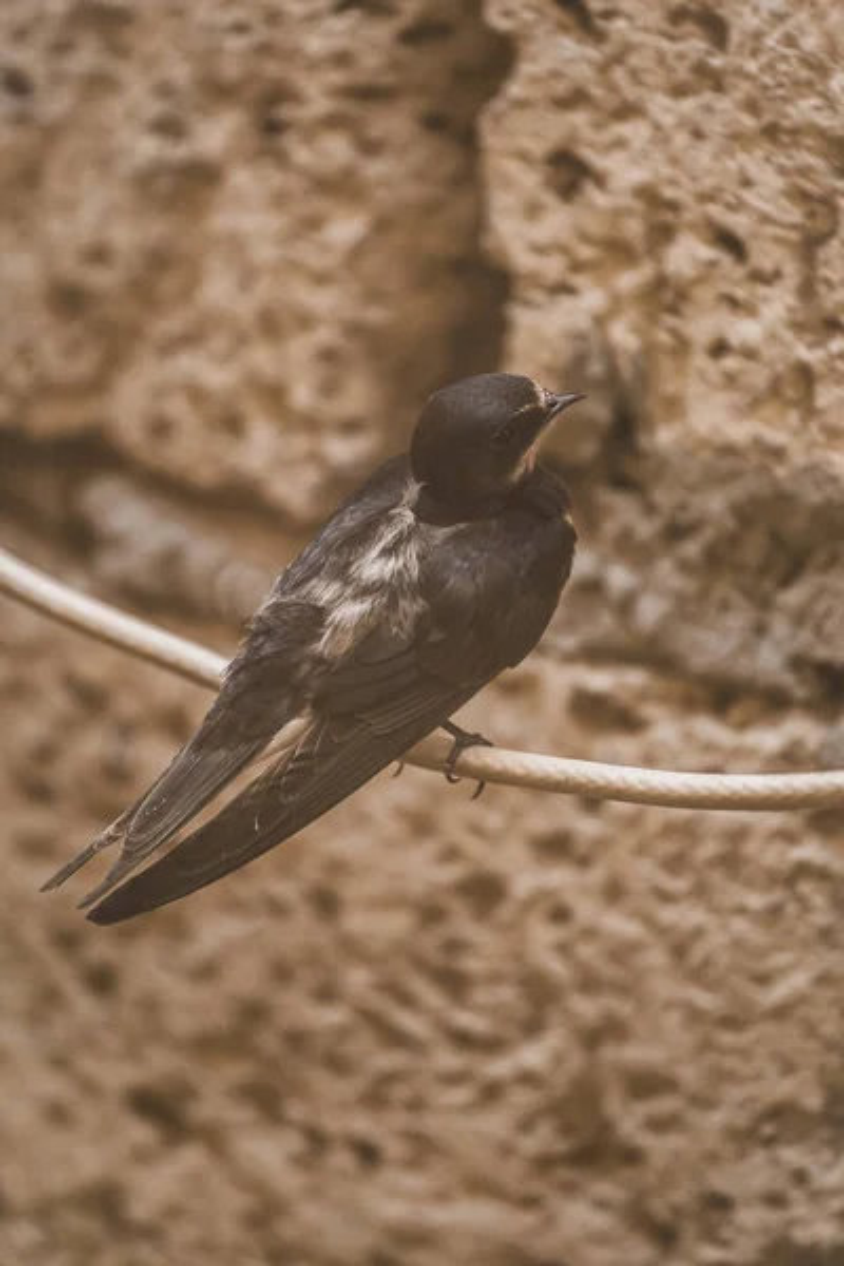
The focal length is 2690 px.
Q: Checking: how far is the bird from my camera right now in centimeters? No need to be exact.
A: 54 cm
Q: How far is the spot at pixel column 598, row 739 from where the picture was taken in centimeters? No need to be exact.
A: 70 cm
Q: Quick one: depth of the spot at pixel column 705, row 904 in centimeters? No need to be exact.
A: 69 cm
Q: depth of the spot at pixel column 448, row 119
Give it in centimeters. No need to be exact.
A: 70 cm
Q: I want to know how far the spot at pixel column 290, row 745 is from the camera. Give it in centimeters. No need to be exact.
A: 55 cm
